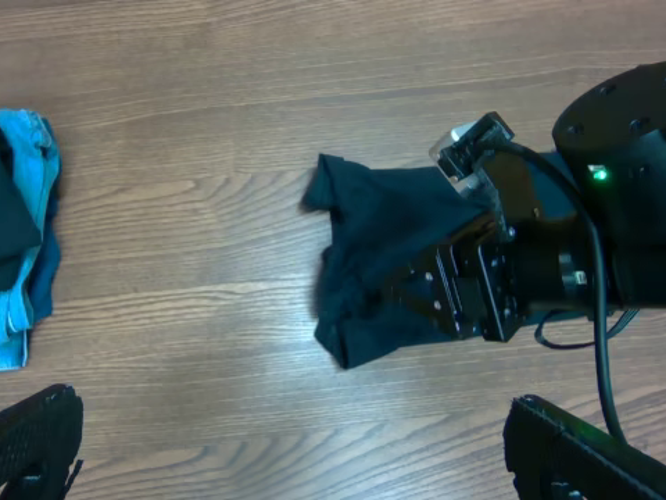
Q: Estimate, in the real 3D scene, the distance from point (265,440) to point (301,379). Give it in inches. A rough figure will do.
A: 3
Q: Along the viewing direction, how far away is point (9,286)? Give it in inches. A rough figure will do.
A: 15
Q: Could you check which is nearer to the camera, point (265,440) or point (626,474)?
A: point (626,474)
